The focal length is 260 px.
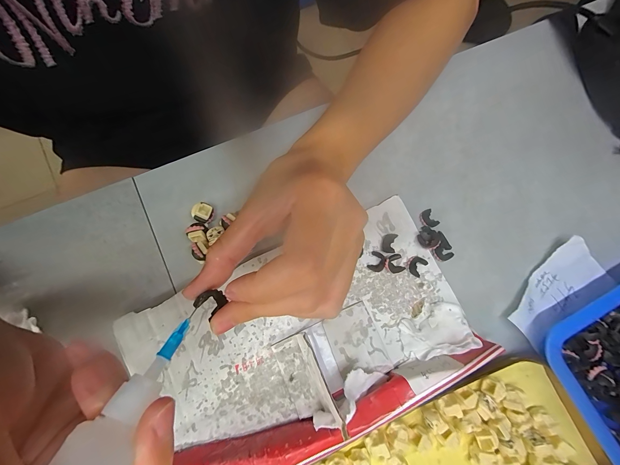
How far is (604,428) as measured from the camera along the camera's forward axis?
0.555ft

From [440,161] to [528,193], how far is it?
0.276 ft

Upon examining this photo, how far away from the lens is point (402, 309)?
20.7 cm

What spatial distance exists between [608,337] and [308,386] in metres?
0.225

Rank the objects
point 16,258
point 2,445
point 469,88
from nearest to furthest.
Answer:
point 2,445, point 16,258, point 469,88

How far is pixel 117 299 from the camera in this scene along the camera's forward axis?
0.649 feet

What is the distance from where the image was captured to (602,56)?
10.16 inches

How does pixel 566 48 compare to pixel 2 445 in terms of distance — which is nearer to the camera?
pixel 2 445

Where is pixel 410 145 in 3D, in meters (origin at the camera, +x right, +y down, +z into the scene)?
(0.093, -0.080, 0.245)

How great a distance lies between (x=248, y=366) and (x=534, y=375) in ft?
0.694

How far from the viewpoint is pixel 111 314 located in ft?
0.641

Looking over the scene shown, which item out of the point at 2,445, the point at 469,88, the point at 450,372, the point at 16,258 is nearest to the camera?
the point at 2,445

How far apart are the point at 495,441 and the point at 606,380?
0.313 feet

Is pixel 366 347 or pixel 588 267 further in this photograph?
pixel 588 267

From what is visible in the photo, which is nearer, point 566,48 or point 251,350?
point 251,350

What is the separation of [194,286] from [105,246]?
13.0 cm

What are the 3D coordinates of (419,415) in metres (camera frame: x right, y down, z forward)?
(0.078, 0.131, 0.189)

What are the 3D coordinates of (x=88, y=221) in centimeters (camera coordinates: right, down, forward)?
(-17.6, -0.8, 21.0)

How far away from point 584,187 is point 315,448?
31.9cm

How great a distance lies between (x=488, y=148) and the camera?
0.250 metres

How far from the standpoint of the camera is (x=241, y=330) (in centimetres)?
19.5

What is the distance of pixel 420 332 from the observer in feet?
0.653

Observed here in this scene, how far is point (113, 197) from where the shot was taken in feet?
0.708
